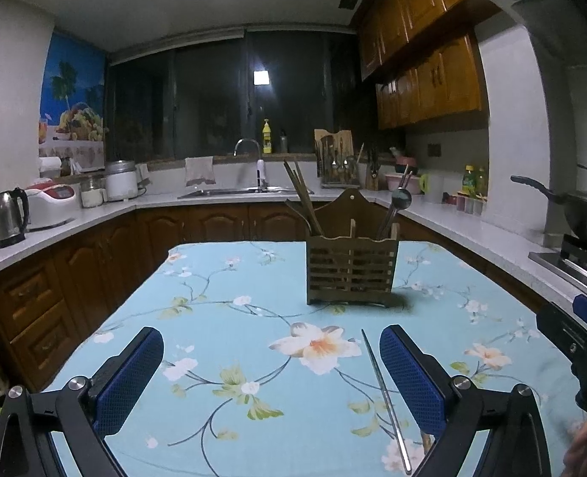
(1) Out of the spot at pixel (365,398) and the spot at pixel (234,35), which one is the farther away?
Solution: the spot at pixel (234,35)
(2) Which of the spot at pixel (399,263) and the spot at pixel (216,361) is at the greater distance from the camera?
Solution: the spot at pixel (399,263)
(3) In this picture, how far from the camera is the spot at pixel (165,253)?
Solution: 57.6 in
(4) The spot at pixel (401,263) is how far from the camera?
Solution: 23.4 in
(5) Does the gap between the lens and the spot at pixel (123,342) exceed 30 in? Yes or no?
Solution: no
